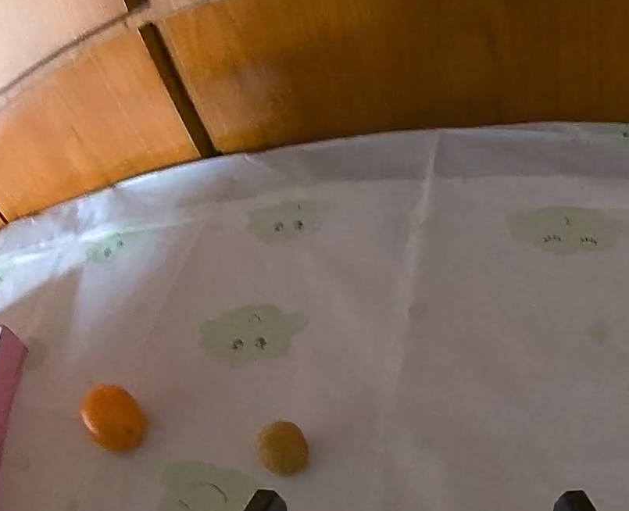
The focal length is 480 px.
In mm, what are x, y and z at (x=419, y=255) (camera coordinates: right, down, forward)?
(58, -1, 266)

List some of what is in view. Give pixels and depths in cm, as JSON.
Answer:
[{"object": "bench", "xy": [585, 369], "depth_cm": 18.6}]

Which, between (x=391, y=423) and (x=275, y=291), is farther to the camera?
(x=275, y=291)

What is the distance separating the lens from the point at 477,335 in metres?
0.217

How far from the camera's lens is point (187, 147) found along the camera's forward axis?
45.2 cm

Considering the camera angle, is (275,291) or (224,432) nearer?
(224,432)

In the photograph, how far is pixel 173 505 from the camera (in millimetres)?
204

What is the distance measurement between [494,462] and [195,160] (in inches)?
15.24

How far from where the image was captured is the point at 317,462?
0.198 metres

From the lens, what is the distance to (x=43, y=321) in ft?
1.161

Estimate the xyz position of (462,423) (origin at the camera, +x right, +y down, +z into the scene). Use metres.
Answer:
(0.063, 0.071, 0.188)

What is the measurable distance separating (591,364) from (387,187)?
178 millimetres

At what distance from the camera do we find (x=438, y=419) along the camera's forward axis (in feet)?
0.634

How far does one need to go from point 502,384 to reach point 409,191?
0.152 meters

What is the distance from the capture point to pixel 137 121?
0.440 meters

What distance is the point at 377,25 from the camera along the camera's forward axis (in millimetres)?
327

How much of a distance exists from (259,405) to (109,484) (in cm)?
9.9

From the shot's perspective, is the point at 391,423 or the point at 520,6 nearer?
the point at 391,423
